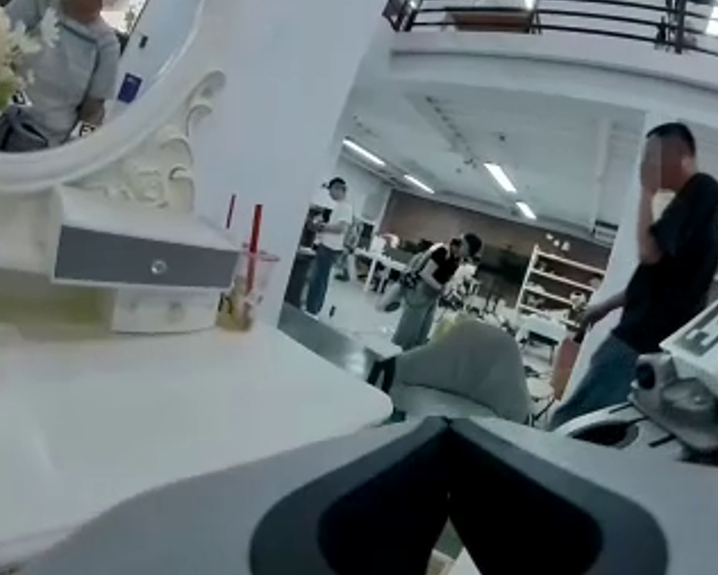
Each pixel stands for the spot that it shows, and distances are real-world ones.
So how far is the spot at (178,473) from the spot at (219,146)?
20.7 inches
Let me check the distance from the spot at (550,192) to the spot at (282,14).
161.8 inches
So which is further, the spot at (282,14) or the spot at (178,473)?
the spot at (282,14)
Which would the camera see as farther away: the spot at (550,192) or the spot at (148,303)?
the spot at (550,192)
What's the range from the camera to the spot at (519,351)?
42.4 inches
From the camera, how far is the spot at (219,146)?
23.6 inches
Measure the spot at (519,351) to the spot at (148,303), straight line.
41.2 inches
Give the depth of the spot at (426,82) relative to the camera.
106.4 inches
